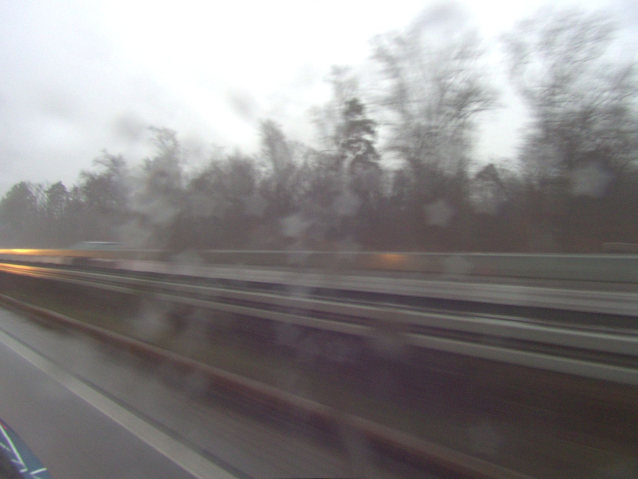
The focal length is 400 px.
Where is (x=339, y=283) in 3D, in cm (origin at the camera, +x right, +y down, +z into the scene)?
(24, 48, 449)

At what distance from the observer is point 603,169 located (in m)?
25.5

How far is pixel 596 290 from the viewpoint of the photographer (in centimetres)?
288

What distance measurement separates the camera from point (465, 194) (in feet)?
98.0

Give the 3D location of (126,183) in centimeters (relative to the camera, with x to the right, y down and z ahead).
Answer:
(-3233, -913, 6702)

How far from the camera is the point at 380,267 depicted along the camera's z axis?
160 inches

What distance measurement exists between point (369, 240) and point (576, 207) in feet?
103

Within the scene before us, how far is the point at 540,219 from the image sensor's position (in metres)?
28.7

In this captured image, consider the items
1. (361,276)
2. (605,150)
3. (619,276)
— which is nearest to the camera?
(619,276)

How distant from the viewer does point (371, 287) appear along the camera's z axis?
13.7 feet

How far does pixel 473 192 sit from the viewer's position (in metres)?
29.6

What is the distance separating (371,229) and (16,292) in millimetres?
12210

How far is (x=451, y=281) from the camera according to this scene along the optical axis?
3729 mm

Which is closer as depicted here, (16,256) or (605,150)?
(16,256)

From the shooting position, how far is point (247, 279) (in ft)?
18.3

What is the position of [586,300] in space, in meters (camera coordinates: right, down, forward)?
(2.11, 0.47, 3.13)

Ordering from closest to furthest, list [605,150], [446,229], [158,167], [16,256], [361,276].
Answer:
[361,276] → [16,256] → [605,150] → [446,229] → [158,167]

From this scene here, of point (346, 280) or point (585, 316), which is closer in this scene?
point (585, 316)

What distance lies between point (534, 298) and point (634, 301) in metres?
0.69

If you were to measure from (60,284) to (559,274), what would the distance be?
1217cm

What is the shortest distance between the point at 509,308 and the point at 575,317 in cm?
53

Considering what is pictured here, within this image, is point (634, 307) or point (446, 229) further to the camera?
point (446, 229)

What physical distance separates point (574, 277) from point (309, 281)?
2682 mm
